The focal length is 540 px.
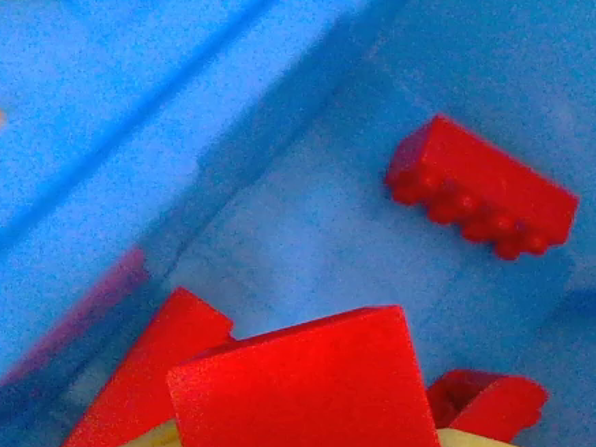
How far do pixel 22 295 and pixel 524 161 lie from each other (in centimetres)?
17.9

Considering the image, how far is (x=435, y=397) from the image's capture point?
18.7 cm

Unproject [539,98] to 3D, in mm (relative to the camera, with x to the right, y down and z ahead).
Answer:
(79, -41, 172)

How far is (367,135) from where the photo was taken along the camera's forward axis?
0.207 m

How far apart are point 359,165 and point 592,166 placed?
0.081 metres

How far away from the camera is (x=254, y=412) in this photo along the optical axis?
0.063 m

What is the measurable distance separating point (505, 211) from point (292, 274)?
0.257 ft

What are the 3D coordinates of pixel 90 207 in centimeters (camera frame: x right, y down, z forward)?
(-2.7, -0.2, 7.2)

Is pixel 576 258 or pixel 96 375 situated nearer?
pixel 96 375

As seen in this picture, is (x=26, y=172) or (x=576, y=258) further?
(x=576, y=258)

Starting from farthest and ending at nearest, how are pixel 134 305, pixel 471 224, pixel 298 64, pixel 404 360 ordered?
1. pixel 471 224
2. pixel 134 305
3. pixel 298 64
4. pixel 404 360

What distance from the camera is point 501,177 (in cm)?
18.5

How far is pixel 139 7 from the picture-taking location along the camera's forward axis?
0.193 metres

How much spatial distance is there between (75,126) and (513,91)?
14.8 centimetres

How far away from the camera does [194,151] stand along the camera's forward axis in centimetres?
7.7

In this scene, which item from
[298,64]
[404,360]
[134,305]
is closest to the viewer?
[404,360]

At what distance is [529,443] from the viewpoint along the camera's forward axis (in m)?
0.172

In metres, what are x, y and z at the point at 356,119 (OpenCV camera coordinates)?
(0.023, -0.040, 0.207)

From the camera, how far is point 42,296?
0.069m

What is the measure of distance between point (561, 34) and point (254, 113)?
0.110 metres

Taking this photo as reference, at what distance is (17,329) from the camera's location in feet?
0.220
